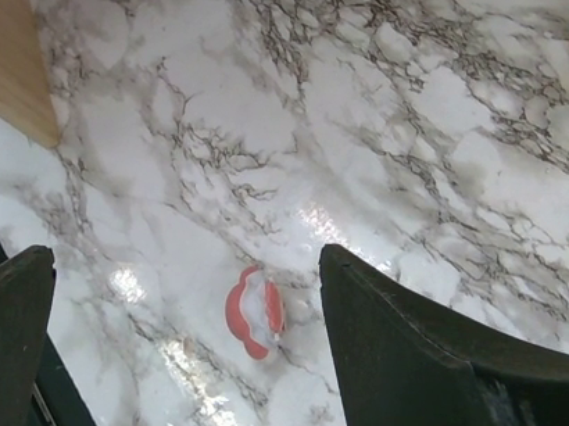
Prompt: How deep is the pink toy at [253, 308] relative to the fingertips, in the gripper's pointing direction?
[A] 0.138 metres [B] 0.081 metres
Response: B

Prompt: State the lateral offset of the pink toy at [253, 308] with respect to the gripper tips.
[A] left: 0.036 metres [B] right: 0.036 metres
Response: B

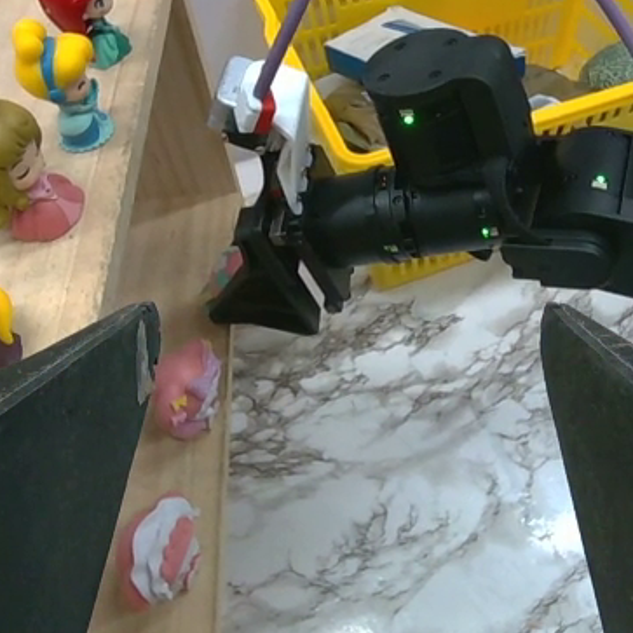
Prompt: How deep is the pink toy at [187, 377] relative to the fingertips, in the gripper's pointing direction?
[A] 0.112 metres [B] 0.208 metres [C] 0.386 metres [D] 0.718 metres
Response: A

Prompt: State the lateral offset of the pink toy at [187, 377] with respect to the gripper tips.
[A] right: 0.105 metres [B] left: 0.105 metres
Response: B

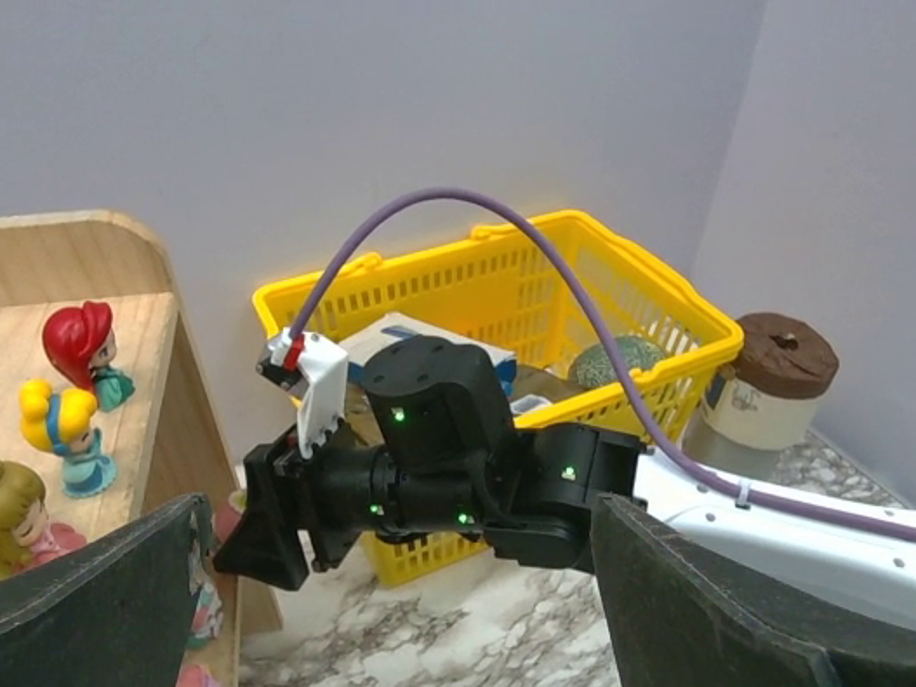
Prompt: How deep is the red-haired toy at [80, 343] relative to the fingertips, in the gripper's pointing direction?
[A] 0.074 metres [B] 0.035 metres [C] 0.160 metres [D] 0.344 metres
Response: C

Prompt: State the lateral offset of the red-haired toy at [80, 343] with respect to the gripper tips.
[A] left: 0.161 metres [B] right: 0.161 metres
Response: A

